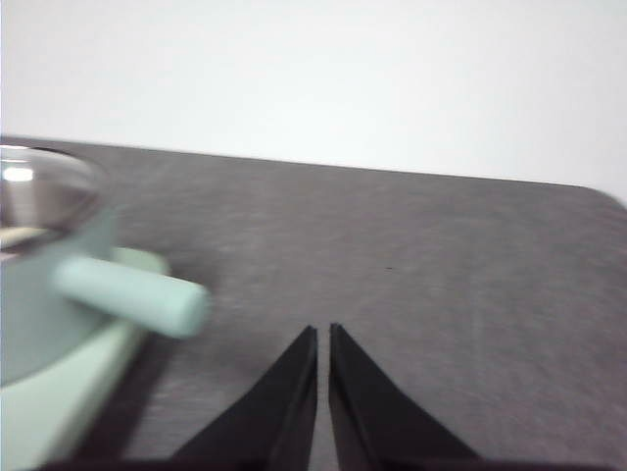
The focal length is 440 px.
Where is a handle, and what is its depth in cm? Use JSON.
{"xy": [132, 294], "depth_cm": 24.0}
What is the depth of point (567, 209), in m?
0.659
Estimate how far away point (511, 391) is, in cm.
35.2
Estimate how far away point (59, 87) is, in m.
0.706
